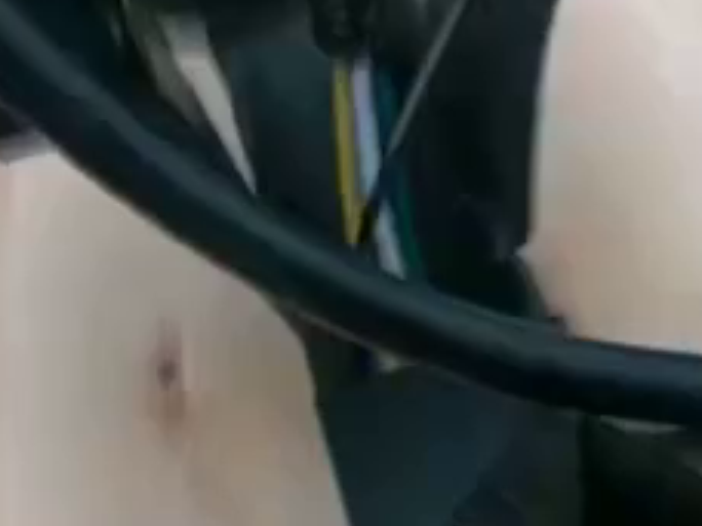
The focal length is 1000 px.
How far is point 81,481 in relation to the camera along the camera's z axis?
0.791ft

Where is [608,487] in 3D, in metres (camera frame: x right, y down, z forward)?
(0.022, 0.020, 0.085)

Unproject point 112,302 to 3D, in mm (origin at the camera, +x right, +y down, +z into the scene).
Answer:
(-59, 10, 261)

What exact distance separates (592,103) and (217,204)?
0.20 meters

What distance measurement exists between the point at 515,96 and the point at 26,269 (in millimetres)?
142

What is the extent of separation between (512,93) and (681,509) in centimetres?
12.9

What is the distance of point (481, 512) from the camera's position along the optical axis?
75 mm

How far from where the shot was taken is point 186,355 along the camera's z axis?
251mm

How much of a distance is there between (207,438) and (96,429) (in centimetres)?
2.7

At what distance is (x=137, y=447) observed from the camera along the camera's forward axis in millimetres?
242

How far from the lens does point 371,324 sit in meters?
0.09

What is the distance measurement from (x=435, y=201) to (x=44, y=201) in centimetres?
12.1

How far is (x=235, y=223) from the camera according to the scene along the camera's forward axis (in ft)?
0.28

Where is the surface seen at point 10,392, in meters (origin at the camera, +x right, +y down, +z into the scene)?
(-0.081, 0.031, 0.254)

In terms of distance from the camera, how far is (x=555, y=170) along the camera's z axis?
0.845 feet

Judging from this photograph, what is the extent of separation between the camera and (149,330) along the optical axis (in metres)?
0.26

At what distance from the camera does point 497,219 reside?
8.13 inches

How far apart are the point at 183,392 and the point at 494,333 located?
0.559ft
